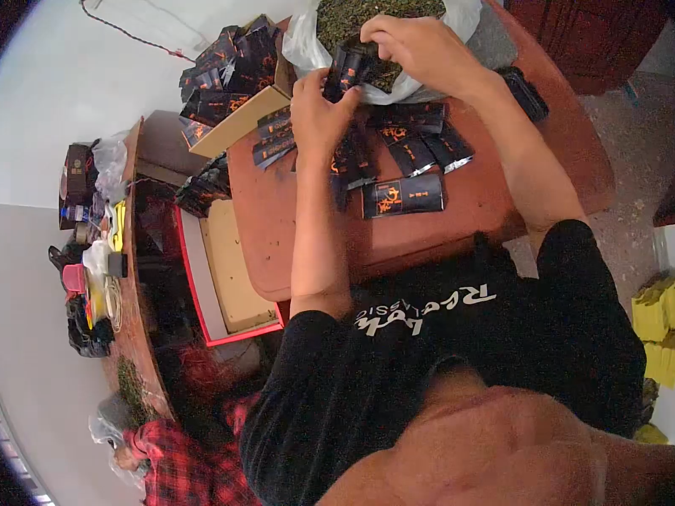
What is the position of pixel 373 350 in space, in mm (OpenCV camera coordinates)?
(48, 131, 327)

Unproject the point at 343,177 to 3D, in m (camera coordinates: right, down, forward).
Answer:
(0.009, -0.127, 0.423)

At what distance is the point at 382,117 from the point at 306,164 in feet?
0.59

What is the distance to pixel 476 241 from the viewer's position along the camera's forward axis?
355mm

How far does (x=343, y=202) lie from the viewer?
43.6 cm

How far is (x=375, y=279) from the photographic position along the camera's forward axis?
0.44 m

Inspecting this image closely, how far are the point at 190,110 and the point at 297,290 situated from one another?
0.43 m

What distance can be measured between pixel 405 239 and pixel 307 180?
0.606ft

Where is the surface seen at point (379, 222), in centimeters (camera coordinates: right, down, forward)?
(6.8, -5.0, 41.9)

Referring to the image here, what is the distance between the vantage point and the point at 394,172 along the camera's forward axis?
1.283 feet

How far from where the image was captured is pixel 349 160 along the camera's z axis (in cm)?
41.8

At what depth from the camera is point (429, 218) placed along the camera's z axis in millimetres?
385

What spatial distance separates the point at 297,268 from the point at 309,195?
0.333ft

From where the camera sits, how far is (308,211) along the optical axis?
1.095 ft

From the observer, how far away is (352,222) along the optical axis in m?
0.44

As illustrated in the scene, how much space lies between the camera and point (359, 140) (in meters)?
0.41

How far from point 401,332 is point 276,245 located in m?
0.30

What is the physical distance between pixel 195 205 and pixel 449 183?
0.83 metres
